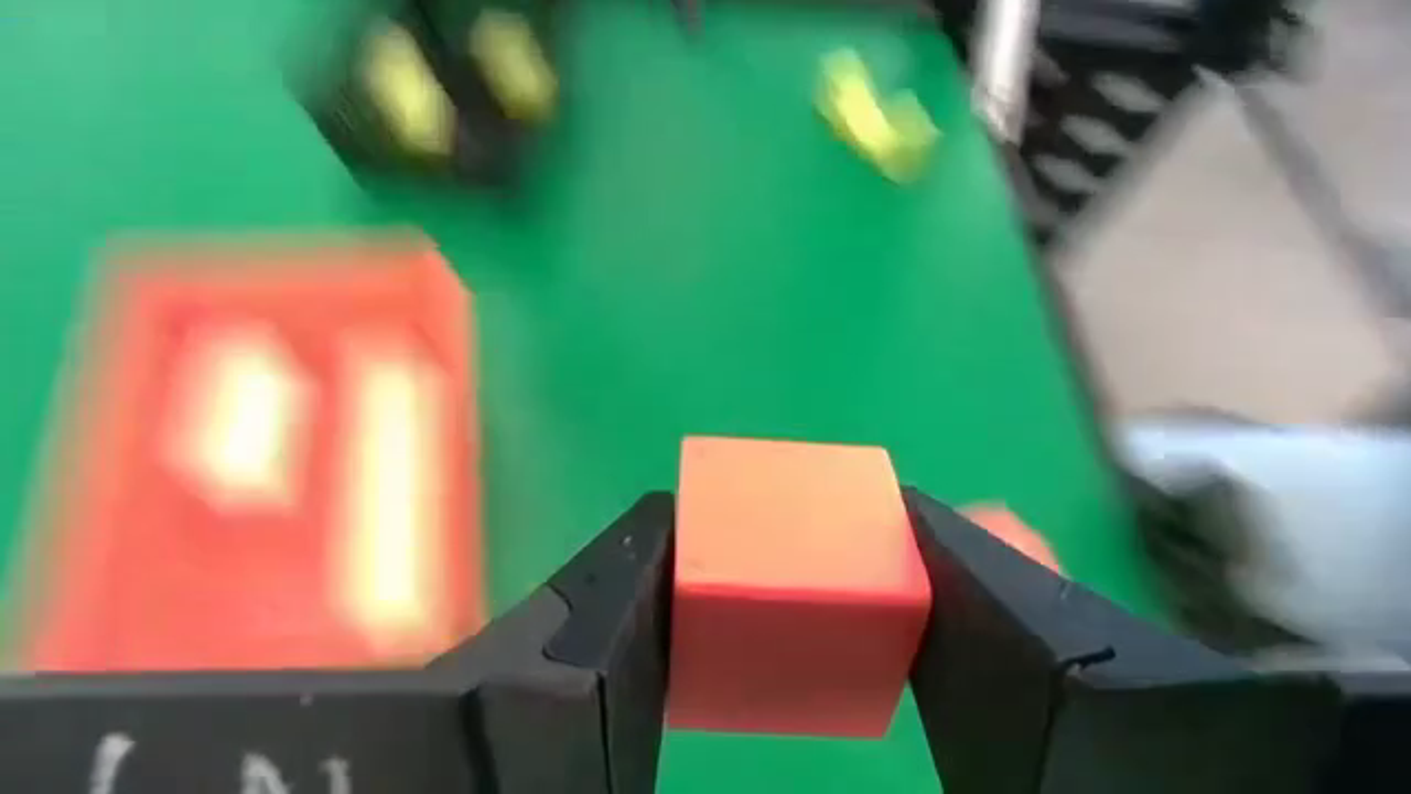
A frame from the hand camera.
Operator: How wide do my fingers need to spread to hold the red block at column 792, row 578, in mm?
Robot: I'd estimate 30 millimeters.
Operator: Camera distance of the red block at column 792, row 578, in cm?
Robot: Approximately 8 centimeters.
